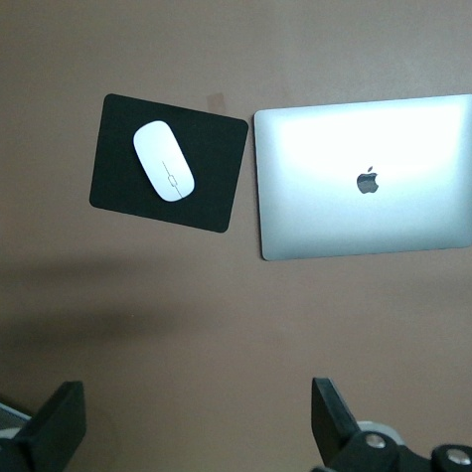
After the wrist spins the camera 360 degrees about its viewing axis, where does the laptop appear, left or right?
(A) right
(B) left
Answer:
A
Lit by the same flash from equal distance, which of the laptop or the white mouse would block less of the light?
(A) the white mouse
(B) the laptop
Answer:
A
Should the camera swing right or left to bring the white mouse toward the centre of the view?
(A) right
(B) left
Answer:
B
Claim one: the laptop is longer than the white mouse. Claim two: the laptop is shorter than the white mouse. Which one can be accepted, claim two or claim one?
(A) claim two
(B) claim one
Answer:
B
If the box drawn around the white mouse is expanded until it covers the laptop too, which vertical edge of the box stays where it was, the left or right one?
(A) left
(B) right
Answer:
A
